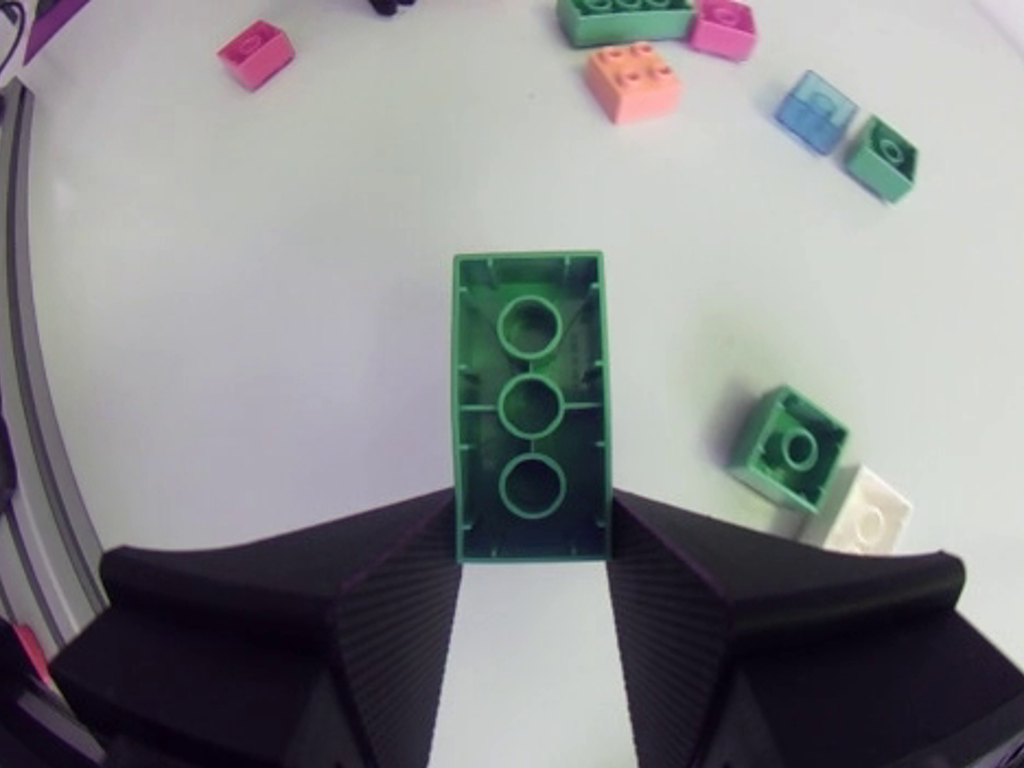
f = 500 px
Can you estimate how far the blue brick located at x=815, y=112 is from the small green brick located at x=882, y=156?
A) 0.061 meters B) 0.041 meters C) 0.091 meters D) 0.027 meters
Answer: B
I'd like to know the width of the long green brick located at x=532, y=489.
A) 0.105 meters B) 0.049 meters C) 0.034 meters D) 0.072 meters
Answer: C
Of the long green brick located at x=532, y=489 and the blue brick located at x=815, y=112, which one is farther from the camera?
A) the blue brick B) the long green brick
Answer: A
